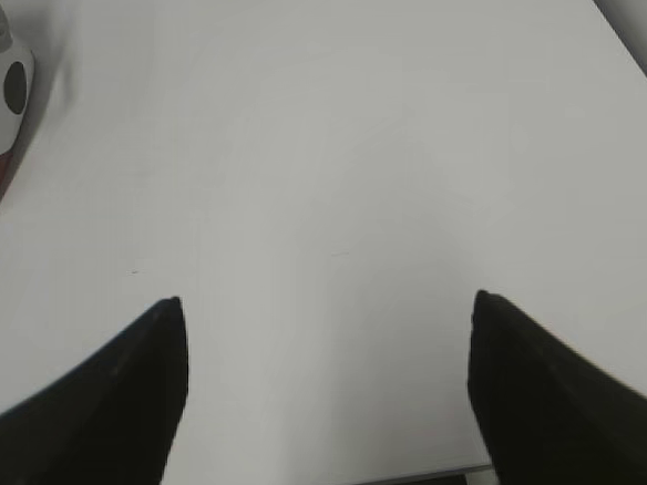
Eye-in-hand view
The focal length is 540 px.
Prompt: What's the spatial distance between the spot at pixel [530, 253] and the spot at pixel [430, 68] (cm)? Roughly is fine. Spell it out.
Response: Twenty-one centimetres

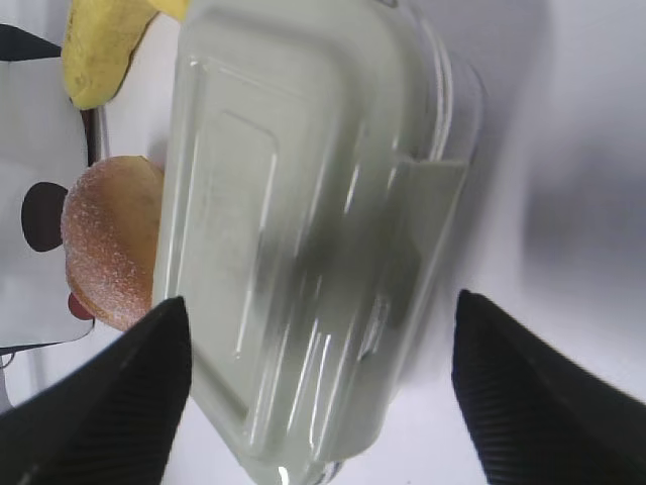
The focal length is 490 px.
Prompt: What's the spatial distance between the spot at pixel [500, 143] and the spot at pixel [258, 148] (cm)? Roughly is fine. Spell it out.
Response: Seven centimetres

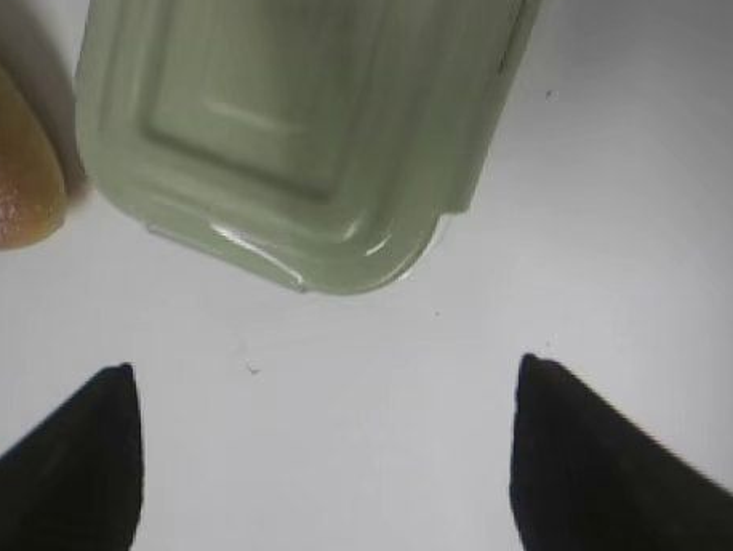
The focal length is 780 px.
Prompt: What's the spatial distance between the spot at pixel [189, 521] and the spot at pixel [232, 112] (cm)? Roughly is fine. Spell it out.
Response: Seventeen centimetres

